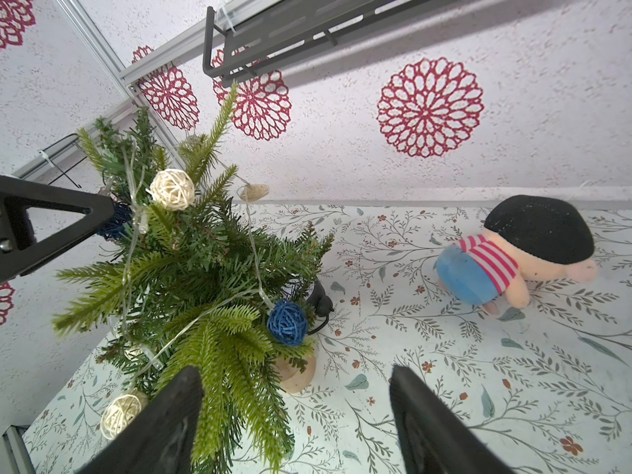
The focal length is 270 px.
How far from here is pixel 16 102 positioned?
0.533 m

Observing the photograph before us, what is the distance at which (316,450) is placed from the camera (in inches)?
13.89

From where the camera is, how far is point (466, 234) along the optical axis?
1.607 feet

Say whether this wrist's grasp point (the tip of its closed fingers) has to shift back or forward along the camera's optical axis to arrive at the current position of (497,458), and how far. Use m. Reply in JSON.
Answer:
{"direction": "back", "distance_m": 0.033}

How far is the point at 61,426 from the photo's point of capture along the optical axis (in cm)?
51.6

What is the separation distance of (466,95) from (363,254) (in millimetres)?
303

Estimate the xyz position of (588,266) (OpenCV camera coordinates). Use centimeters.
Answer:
(31.7, 3.2, 33.7)

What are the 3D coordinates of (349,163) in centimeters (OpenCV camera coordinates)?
(7.7, -16.2, 62.9)

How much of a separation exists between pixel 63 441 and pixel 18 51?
779mm

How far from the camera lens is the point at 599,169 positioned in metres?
0.449

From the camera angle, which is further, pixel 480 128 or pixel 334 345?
pixel 480 128

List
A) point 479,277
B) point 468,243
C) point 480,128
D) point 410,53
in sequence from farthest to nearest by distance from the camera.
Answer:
1. point 480,128
2. point 410,53
3. point 468,243
4. point 479,277

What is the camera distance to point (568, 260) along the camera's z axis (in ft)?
1.122

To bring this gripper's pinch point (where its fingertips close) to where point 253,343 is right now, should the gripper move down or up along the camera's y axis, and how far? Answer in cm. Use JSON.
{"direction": "down", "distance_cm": 2.2}

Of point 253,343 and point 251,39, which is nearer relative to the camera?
point 253,343

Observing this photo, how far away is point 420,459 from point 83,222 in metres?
0.232

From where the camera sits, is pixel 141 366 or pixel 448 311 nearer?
pixel 141 366

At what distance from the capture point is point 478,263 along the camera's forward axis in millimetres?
368

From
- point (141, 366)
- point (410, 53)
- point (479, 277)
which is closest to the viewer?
point (141, 366)

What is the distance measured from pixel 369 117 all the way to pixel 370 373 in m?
0.430

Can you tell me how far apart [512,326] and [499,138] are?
0.289 m

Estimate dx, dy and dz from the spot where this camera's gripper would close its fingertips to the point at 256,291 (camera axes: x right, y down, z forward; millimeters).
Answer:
(-44, -7, 122)

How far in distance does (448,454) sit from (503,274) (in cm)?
36.0

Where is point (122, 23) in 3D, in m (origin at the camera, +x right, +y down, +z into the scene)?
(-0.462, -0.474, 0.586)

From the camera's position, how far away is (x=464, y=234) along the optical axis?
1.609 feet

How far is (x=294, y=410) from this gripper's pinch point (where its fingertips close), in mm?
352

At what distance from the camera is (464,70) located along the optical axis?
1.385 feet
